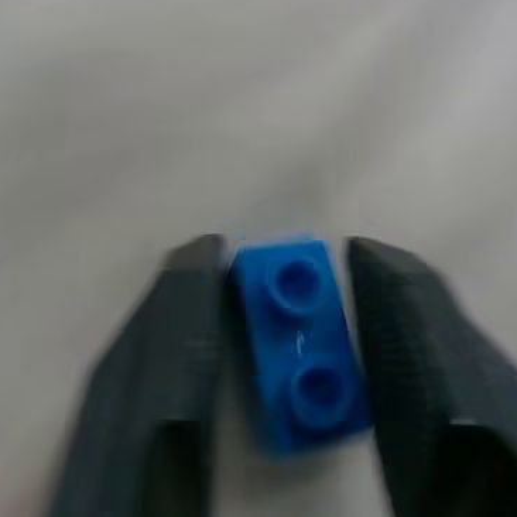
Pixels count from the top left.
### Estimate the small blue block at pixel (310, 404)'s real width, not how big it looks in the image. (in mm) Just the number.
16

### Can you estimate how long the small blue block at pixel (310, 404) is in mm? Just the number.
32

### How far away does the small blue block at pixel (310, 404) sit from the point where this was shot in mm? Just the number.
84

